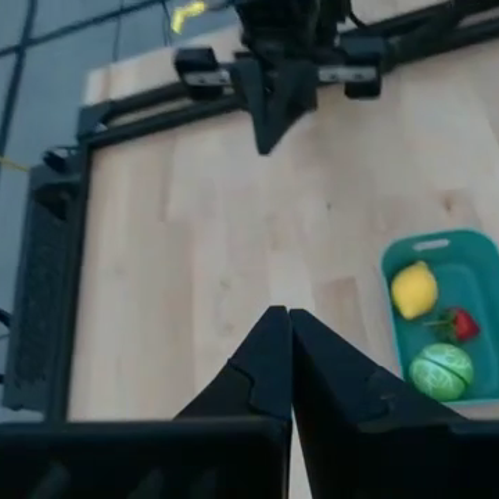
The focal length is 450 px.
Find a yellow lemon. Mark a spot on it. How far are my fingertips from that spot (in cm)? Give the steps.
Where the fingertips would meet: pixel (293, 332), depth ≈ 11.0 cm
Yellow lemon: pixel (412, 290), depth ≈ 42.5 cm
Ahead = object depth - fingertip depth = 42.5 - 11.0 = 31.5 cm
Right of the fingertips ≈ 14.2 cm
Down from the fingertips ≈ 1.5 cm
Total distance = sqrt(ahead^2 + right^2 + down^2) = sqrt(31.5^2 + 14.2^2 + 1.5^2) = 34.6 cm
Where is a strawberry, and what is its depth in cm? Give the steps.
Location: (456, 326)
Edges: (440, 336), (471, 316)
Span in pixels = sqrt((471 - 440)^2 + (336 - 316)^2) = 37 px
True span ≈ 3.5 cm
Depth = focal length * true span / span in pixels = 450 * 3.5 / 37 = 42.6 cm
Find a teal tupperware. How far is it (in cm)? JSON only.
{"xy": [459, 254], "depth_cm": 45.0}
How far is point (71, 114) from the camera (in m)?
2.009
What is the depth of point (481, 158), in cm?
50.1
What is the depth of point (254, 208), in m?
0.558
